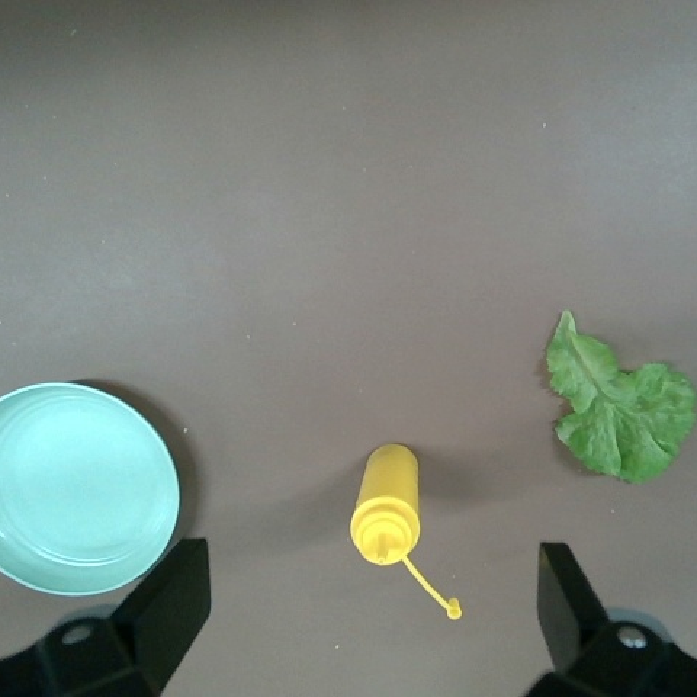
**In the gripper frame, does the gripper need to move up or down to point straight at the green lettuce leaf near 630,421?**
Move down.

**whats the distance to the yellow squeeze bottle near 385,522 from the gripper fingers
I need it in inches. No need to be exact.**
My estimate: 8 inches.

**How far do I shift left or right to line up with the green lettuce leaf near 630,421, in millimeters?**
From here, 209 millimeters right.

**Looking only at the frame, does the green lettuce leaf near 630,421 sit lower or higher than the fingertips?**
The green lettuce leaf near 630,421 is higher in the frame.

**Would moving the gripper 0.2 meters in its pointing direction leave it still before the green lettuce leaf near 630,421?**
Yes

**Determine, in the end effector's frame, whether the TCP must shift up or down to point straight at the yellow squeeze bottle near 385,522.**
It's down.

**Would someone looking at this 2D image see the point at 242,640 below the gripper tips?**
Yes.

